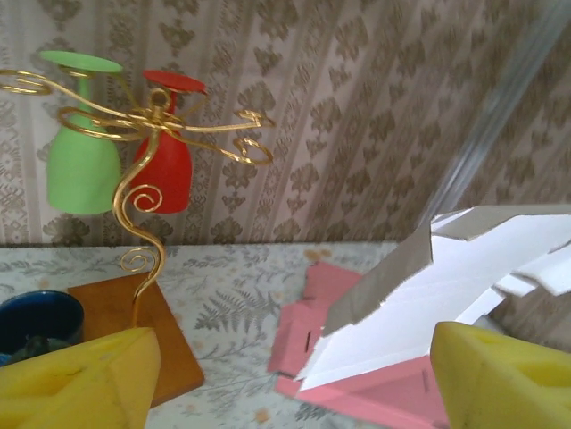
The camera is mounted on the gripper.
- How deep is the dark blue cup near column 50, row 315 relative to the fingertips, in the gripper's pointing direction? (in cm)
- 24.2 cm or so.
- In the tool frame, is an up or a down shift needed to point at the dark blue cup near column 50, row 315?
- Move the gripper down.
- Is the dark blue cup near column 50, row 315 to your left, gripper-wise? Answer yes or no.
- Yes
